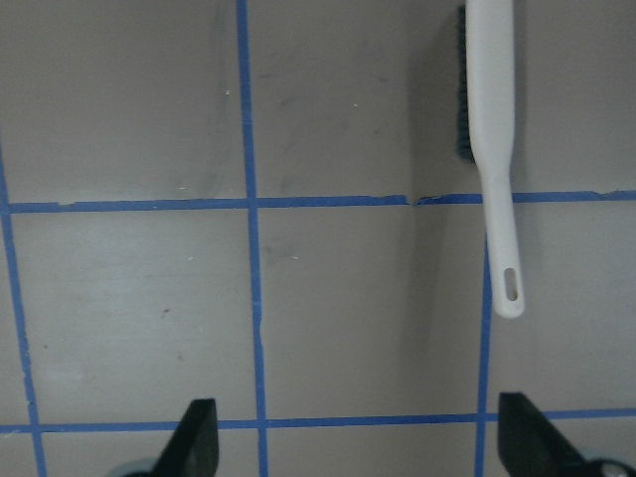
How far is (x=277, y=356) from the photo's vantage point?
1.592ft

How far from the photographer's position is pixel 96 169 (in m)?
0.447

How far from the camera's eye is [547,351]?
1.602ft

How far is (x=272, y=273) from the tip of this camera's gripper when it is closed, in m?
0.315

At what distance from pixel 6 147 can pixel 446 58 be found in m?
0.428

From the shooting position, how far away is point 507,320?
0.481 metres

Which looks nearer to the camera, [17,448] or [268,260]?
[268,260]

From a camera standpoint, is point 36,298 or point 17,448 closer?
point 36,298

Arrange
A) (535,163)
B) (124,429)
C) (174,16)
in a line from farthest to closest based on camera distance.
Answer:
(124,429)
(535,163)
(174,16)

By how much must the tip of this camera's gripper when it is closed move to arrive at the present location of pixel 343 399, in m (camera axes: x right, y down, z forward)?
(0.014, 0.114, 0.335)

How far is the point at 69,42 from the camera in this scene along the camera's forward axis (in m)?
0.425

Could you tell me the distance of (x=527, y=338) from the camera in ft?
1.592

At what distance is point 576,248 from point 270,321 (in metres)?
0.321

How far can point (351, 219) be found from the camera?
1.508ft

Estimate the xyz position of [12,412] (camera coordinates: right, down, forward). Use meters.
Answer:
(-0.330, 0.186, 0.493)

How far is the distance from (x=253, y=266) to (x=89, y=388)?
0.221 metres

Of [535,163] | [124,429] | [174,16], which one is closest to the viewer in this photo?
[174,16]

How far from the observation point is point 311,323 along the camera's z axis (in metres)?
0.479

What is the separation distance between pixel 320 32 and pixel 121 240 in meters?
0.279

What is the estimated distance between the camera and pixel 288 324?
18.86 inches

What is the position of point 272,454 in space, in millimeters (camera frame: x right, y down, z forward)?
(-51, 236, 507)

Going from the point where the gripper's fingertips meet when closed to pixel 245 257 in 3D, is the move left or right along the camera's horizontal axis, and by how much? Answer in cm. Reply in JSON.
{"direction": "left", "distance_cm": 8.6}

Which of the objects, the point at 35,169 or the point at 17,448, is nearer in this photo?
the point at 35,169

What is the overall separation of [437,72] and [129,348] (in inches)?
16.31

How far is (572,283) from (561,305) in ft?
0.083

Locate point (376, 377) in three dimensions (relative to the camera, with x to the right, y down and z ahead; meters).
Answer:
(0.061, 0.146, 0.491)

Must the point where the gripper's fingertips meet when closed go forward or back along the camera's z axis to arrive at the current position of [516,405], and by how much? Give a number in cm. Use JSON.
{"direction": "back", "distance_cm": 2.6}
